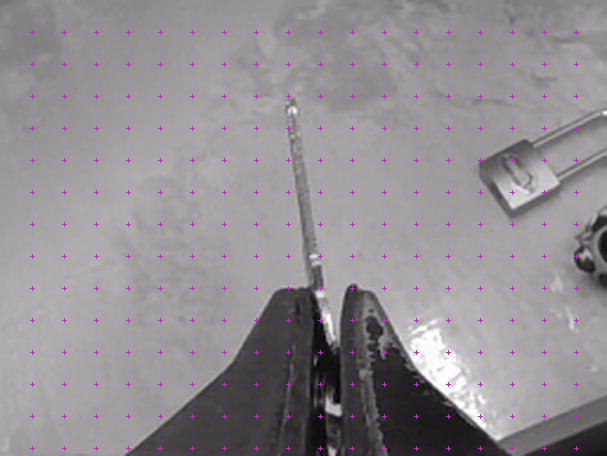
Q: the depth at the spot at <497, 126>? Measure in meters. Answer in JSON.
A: {"result_m": 0.447}
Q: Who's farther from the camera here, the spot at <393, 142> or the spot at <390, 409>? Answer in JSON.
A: {"result": "spot at <393, 142>"}
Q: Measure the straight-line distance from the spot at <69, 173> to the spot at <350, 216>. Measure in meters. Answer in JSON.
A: {"result_m": 0.151}
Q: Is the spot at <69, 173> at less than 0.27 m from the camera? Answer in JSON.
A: {"result": false}
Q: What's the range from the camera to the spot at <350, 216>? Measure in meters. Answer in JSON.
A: {"result_m": 0.439}
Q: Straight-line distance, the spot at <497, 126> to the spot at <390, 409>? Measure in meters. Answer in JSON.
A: {"result_m": 0.369}
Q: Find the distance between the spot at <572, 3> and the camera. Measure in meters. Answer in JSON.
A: {"result_m": 0.472}
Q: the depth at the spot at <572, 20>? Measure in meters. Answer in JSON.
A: {"result_m": 0.467}
